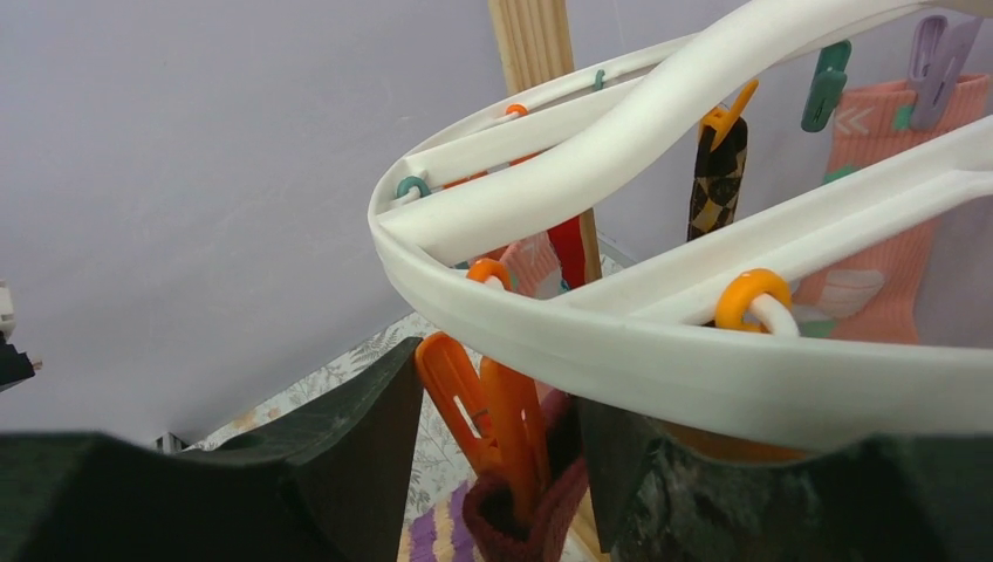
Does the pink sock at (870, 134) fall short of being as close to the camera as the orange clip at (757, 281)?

yes

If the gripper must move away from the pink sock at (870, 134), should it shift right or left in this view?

left

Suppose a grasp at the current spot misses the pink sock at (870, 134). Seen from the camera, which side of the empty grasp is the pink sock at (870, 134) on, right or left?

right

